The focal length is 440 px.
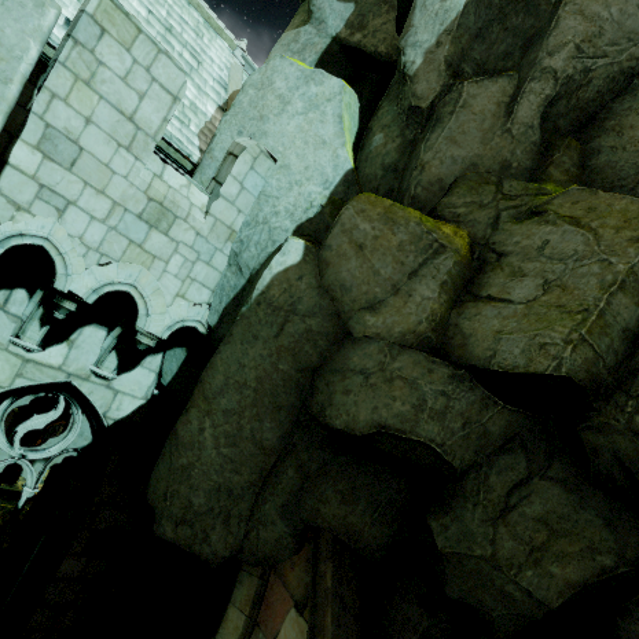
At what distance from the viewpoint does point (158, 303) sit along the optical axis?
256 inches

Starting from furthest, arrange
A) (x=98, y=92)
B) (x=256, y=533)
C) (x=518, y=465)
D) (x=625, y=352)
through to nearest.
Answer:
(x=256, y=533)
(x=98, y=92)
(x=518, y=465)
(x=625, y=352)

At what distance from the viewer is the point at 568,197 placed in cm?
591

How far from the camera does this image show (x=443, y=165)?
23.0ft

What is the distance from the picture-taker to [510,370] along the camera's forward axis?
4698mm

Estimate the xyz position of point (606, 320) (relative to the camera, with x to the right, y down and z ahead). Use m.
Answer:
(2.80, 0.04, 4.57)

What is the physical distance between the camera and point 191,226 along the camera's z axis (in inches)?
259

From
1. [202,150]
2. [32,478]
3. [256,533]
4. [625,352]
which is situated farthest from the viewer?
[202,150]

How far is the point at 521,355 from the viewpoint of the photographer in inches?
185

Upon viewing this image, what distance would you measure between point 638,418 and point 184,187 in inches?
245

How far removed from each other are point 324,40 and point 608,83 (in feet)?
18.0

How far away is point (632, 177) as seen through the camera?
664cm

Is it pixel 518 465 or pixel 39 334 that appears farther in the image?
pixel 39 334

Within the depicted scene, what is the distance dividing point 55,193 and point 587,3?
7800 millimetres

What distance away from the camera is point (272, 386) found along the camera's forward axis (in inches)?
246

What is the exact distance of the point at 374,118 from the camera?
8.04 meters

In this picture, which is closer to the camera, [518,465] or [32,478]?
[518,465]

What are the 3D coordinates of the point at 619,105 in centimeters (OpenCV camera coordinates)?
(437, -310, 718)

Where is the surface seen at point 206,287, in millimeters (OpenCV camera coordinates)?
(-1816, -483, 6975)

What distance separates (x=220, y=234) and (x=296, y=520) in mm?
4414

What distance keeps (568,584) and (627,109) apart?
6588 mm

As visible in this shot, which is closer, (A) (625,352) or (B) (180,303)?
(A) (625,352)

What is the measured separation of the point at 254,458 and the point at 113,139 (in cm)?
466
